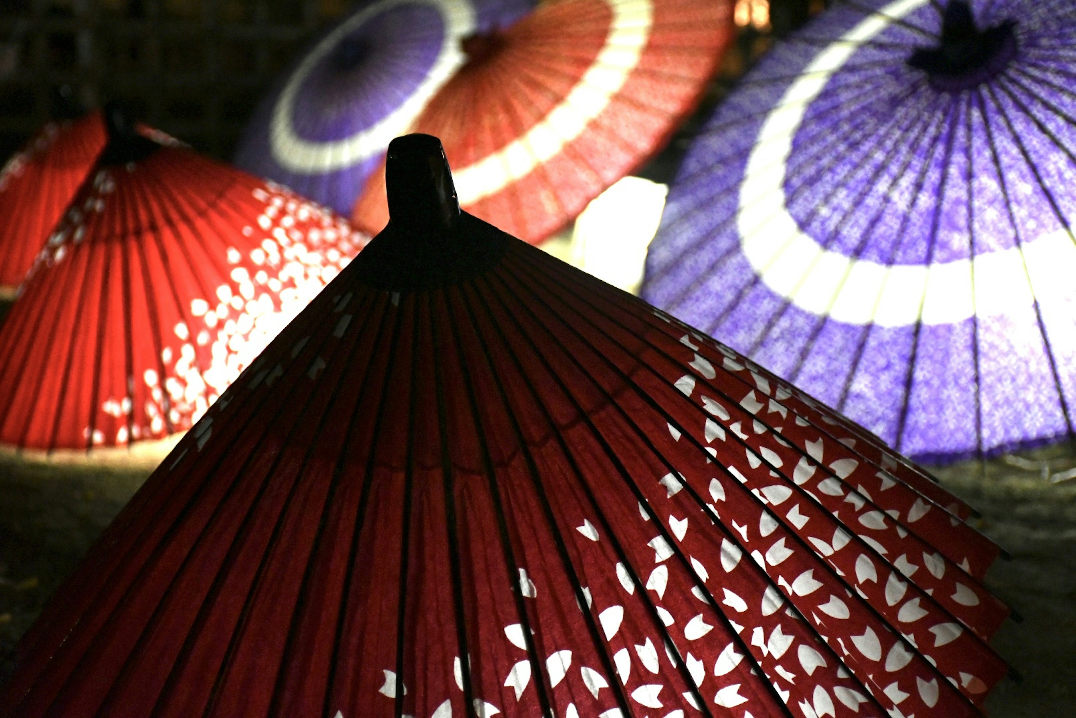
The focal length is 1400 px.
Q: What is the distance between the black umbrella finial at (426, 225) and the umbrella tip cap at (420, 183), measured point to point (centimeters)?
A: 2.9 centimeters
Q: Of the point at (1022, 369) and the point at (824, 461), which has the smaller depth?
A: The point at (824, 461)
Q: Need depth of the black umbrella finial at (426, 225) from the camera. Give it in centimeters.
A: 89.3 centimeters
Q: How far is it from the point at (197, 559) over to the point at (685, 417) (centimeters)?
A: 32.3 centimeters
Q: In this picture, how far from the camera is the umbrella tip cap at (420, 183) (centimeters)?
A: 87.8 centimeters
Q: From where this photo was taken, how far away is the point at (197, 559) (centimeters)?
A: 86.7 centimeters
